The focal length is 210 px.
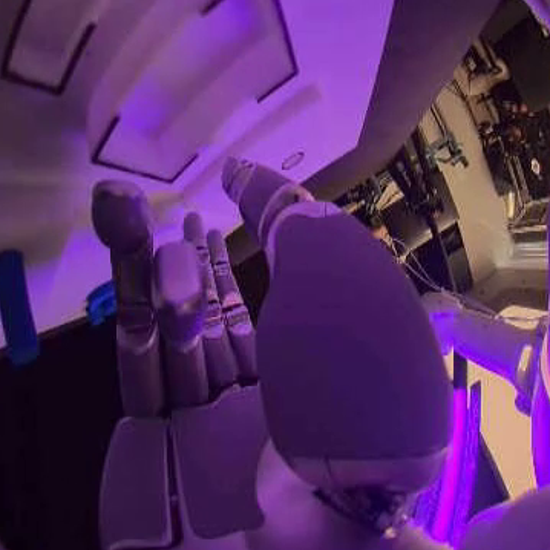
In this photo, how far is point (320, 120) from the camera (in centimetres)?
14.4

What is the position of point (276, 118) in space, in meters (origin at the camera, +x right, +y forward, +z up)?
(0.001, 0.112, 0.077)

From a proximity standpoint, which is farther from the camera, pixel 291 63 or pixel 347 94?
pixel 347 94

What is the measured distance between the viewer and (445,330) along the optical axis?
375 millimetres

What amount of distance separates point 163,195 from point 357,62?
5.62 inches

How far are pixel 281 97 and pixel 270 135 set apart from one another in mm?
27

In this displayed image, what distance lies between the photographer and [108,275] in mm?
164

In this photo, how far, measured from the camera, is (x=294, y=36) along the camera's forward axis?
66mm

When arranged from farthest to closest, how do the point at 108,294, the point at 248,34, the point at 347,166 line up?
the point at 347,166 > the point at 108,294 > the point at 248,34

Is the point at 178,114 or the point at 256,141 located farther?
the point at 256,141

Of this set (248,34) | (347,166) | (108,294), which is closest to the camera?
(248,34)

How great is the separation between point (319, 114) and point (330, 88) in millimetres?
24

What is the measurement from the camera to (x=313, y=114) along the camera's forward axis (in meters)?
0.131

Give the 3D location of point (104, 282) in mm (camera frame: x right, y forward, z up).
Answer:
(-177, 172, -8)

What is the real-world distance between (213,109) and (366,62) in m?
0.109

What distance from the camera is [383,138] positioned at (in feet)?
0.926

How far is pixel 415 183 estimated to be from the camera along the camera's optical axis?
489 mm

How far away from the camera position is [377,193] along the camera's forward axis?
115.3cm

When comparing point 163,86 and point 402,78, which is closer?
point 163,86

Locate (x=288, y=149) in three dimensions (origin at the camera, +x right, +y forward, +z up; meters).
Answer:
(0.011, 0.156, 0.082)

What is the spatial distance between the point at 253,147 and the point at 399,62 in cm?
12.9

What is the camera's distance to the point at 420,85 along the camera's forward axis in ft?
0.504

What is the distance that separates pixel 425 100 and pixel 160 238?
1.152 feet
